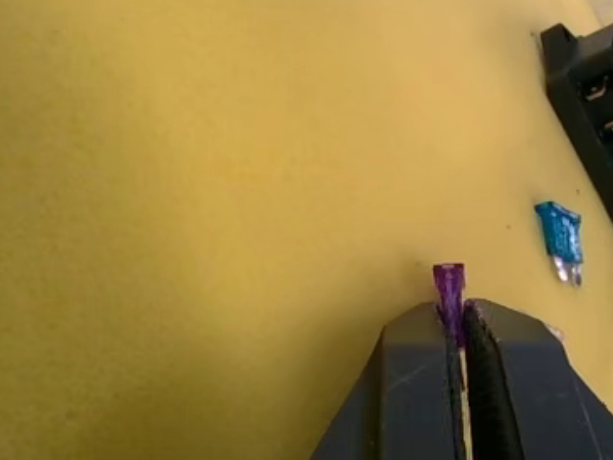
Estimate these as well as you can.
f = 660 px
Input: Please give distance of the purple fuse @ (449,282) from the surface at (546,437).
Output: 43 millimetres
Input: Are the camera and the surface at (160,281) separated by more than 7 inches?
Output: nope
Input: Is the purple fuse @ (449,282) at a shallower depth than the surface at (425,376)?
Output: nope
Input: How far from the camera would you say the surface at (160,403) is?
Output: 72 millimetres
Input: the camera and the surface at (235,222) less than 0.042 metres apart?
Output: nope
